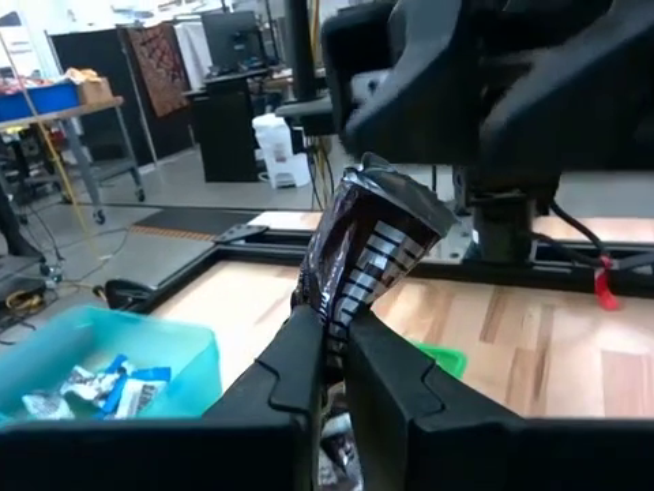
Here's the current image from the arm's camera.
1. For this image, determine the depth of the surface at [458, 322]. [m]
0.41 m
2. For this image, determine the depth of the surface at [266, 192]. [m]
3.91 m
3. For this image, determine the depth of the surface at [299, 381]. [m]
0.07 m
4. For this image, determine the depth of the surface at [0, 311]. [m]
2.57 m
